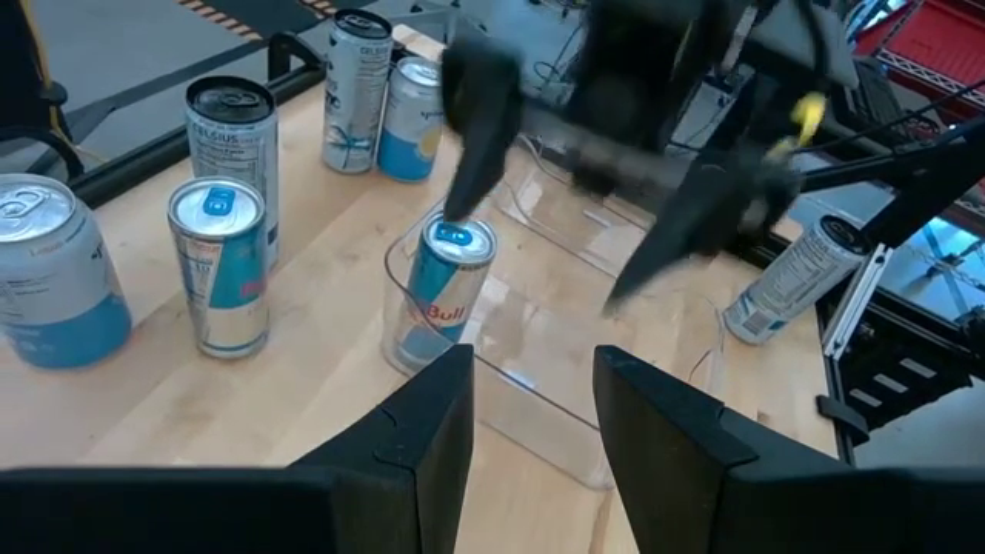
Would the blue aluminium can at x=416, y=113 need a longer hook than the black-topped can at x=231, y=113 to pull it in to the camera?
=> Yes.
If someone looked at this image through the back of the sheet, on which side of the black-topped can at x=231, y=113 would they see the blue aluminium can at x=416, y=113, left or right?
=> Left.
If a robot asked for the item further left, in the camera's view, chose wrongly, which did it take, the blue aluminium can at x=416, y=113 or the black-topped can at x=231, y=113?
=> The blue aluminium can.
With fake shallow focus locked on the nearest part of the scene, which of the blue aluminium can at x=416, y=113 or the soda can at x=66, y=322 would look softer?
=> The blue aluminium can.
